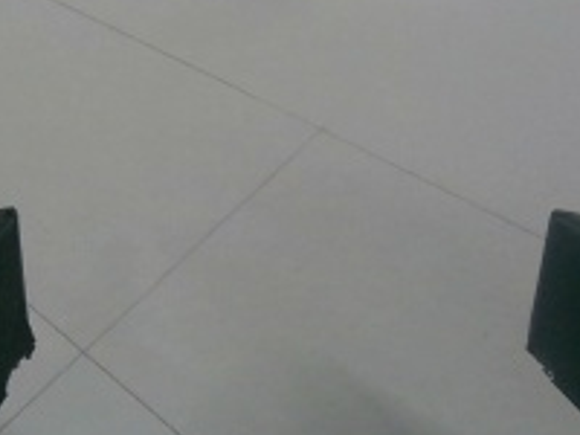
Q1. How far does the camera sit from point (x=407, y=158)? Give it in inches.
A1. Estimated at 7.1 in.

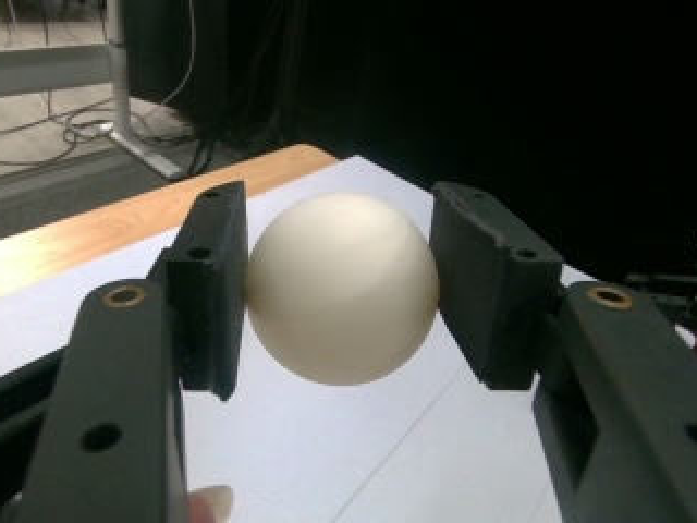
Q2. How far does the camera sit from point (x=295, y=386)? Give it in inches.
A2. Estimated at 13.9 in.

